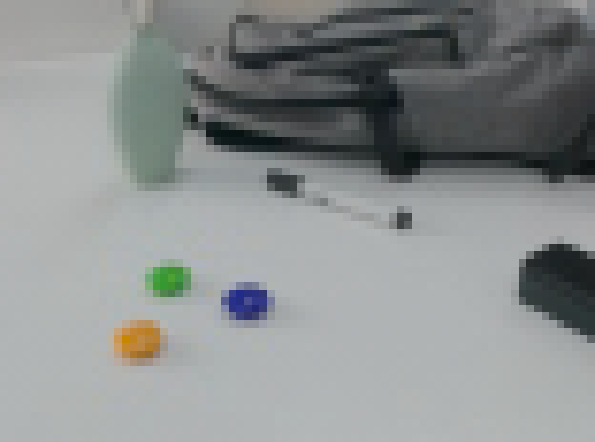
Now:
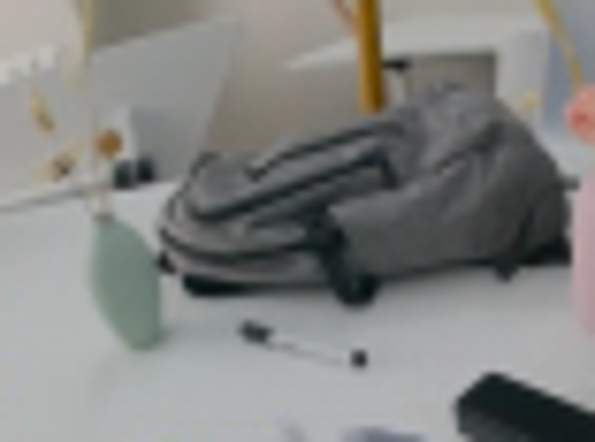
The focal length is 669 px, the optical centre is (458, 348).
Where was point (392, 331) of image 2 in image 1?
[436, 204]
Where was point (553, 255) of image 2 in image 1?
out of view
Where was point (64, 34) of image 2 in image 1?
out of view
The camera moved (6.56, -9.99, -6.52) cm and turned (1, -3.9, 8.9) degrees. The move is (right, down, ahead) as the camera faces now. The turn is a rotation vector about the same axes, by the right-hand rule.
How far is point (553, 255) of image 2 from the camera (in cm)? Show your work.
In image 1: out of view, so can't triangulate
Depth by eye ≈ 74.5 cm
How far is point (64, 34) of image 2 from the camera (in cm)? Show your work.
In image 1: out of view, so can't triangulate
Depth by eye ≈ 194.4 cm
